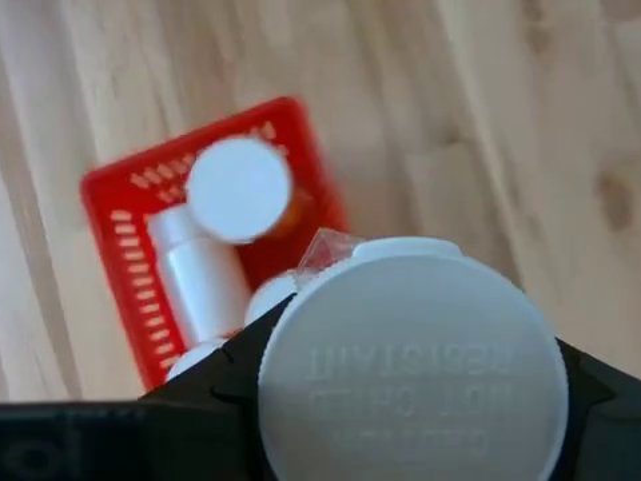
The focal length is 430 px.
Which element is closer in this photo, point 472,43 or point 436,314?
point 436,314

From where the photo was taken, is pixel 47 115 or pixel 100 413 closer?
pixel 100 413

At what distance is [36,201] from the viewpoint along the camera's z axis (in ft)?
0.909

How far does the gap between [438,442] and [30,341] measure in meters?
0.287

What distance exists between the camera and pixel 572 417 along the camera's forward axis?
6.0 cm

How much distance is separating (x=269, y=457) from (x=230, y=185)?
5.64 inches

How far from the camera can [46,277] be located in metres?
0.273

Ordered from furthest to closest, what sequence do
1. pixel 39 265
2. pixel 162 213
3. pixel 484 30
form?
pixel 39 265, pixel 484 30, pixel 162 213

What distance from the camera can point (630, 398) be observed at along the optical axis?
0.056 metres

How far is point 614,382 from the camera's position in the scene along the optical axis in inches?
2.40

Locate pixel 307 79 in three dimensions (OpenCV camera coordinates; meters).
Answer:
(-0.007, -0.096, 0.259)

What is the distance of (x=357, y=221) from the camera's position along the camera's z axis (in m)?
0.251

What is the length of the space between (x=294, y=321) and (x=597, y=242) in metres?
0.233

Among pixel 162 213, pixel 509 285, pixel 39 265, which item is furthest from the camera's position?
pixel 39 265

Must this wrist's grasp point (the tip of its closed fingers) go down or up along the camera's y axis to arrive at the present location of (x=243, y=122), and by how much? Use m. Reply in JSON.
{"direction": "up", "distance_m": 0.076}

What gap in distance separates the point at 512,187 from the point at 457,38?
9.4 cm

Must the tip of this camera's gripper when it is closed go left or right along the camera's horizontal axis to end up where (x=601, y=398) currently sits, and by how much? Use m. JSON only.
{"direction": "right", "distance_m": 0.020}

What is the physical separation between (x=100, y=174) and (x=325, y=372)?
0.616 ft

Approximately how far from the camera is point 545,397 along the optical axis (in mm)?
59

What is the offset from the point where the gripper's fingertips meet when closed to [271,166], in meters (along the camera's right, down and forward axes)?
(-0.040, -0.052, 0.082)

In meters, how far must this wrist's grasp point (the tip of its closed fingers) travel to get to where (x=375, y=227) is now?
0.144

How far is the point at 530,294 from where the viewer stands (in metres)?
0.235

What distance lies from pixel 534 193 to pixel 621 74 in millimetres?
86

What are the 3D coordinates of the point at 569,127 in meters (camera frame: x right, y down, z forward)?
(0.143, -0.065, 0.237)

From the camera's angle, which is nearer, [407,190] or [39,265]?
[407,190]

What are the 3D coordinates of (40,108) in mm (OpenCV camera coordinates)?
(-173, -81, 281)

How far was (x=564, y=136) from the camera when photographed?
23.8 cm
